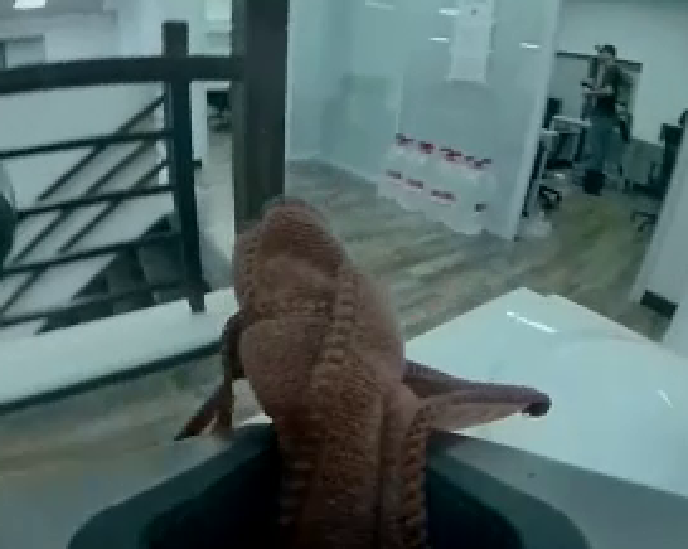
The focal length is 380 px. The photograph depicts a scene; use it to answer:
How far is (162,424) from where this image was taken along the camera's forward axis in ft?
3.63

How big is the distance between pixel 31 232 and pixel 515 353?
275.5cm

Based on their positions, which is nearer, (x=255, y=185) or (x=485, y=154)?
(x=255, y=185)

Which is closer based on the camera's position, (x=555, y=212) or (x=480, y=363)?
(x=480, y=363)

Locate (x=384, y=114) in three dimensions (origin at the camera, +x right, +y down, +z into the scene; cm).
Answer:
(36.8, -142.2, 319.9)

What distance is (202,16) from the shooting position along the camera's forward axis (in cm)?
278.3

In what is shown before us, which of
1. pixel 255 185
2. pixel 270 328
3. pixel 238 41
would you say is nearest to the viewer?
pixel 270 328

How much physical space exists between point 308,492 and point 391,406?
28 mm

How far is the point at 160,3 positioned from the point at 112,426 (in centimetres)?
331.8

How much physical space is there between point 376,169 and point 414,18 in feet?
4.47

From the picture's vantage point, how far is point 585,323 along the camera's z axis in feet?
0.86

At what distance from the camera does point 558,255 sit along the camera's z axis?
7.996ft

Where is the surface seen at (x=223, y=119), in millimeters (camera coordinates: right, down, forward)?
(-1616, -2056, 4673)

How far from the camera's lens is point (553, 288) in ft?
6.71

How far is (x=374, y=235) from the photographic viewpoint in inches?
97.73

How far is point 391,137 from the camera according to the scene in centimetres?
320.0

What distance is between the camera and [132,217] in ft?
7.83

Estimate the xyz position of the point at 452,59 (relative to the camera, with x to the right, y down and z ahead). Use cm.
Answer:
(82.2, -159.1, 252.1)

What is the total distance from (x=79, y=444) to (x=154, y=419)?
9.79 inches

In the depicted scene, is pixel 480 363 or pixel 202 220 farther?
pixel 202 220

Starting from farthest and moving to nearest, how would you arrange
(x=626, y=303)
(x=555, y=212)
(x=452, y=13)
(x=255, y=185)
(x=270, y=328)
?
(x=555, y=212), (x=452, y=13), (x=626, y=303), (x=255, y=185), (x=270, y=328)

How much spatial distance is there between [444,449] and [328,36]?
4.27 m

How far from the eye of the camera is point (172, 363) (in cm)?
131.1
